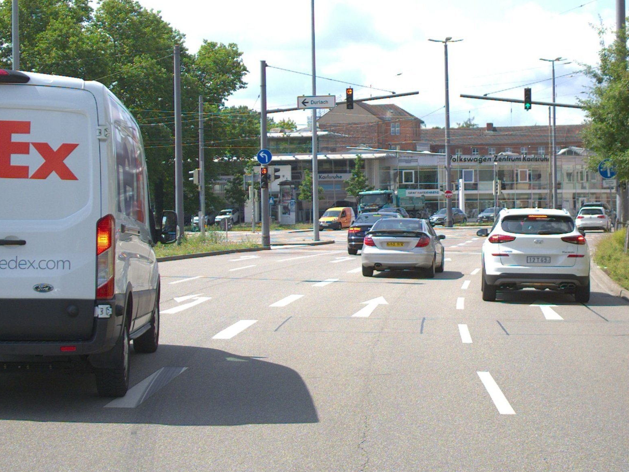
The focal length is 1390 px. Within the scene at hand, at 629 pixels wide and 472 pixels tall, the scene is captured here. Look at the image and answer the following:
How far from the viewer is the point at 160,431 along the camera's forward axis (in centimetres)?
979

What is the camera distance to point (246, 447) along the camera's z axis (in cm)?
917

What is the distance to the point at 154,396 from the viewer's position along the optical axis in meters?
11.5

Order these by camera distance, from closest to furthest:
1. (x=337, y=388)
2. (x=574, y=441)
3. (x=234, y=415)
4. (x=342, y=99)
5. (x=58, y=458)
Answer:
1. (x=58, y=458)
2. (x=574, y=441)
3. (x=234, y=415)
4. (x=337, y=388)
5. (x=342, y=99)

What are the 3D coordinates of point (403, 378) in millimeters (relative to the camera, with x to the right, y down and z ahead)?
(827, 1315, 12918)

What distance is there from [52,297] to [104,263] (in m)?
0.44

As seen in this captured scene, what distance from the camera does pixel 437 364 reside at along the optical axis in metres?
14.2

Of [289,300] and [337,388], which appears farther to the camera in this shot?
[289,300]

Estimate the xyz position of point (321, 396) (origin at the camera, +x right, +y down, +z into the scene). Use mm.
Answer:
(57, 1353, 11767)

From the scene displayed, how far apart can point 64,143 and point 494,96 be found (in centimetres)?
4455

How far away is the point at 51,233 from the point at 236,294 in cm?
1540

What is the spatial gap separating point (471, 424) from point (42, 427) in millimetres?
3121

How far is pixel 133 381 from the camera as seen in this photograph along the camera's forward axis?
1115 centimetres

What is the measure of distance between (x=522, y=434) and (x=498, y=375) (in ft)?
11.9

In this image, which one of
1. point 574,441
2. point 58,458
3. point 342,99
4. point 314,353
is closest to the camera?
point 58,458

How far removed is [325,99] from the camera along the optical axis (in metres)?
54.0

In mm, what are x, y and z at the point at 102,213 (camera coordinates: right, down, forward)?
(-1529, -160, 10035)

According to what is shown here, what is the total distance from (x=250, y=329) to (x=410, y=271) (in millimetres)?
16815

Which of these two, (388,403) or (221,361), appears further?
(221,361)

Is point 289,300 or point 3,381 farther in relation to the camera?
point 289,300

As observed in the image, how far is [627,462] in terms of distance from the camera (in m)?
8.70

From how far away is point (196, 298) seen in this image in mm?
24089

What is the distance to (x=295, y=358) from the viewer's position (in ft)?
48.3
